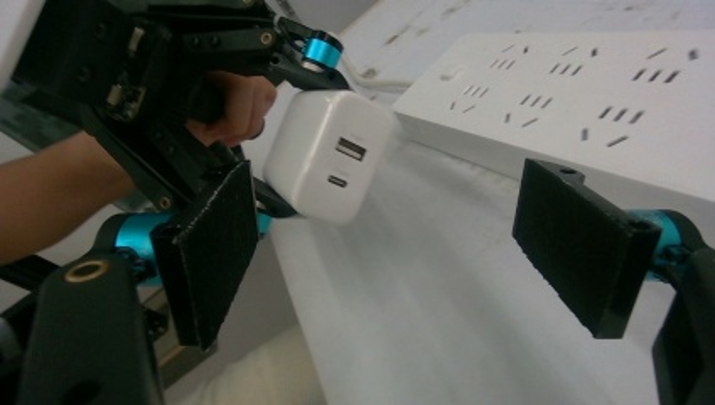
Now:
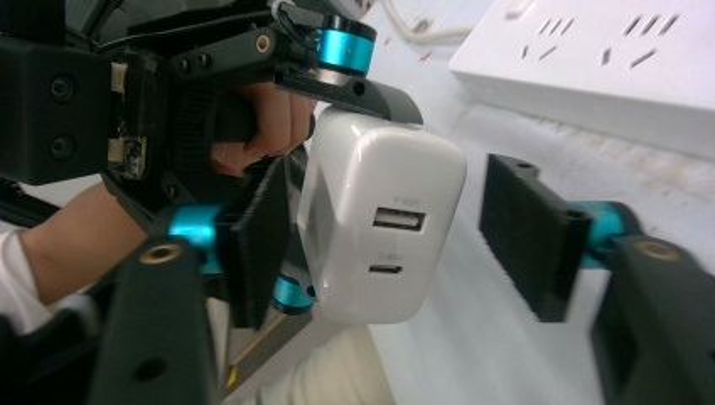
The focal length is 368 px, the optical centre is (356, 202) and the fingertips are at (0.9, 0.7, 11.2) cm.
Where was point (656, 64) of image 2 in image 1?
[538, 128]
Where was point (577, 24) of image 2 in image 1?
[490, 92]
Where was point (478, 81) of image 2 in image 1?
[414, 123]
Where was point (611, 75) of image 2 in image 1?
[510, 130]
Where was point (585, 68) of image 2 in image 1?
[494, 123]
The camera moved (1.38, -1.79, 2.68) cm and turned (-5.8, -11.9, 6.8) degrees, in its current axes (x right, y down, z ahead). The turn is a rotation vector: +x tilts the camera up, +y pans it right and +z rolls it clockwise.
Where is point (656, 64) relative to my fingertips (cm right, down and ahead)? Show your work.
Match in image 1: (538, 128)
Lens distortion: small
Without the rotation = (538, 128) rotated by (5.8, 11.9, -6.8) degrees = (639, 45)
Parallax in y = 45 − 64 = -19 px
Pixels from centre = 45 − 202 = -157 px
Depth = (focal length × move down − pixels from centre × move ahead) / parallax = (368 × (-1.79) − (-157) × 2.68) / (-19) = (-658.72 − (-420.76)) / (-19) = -237.96 / (-19) = 12.5 cm
Right of the camera = (x − centre x) × depth / focal length = (656 − 356) × 12.5 / 368 = 10.2 cm
Down from the camera = (y − centre y) × depth / focal length = (64 − 202) × 12.5 / 368 = -4.7 cm
Offset = (right, down, depth) − fingertips = (10.2, -4.7, 12.5) − (0.9, 0.7, 11.2) = (9.3, -5.4, 1.3) cm
Would the fingertips close on that exact spot? no
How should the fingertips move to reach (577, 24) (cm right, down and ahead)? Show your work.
Match in image 1: (490, 92)
Lens distortion: small, but the point shifts too little to triangulate reliably
Estimated depth ≈ 16.1 cm
Right of the camera ≈ 9.8 cm
Down from the camera ≈ -7.9 cm
Offset = (right, down, depth) − fingertips = (9.8, -7.9, 16.1) − (0.9, 0.7, 11.2) = (8.9, -8.6, 4.9) cm
Would the fingertips close on that exact spot? no
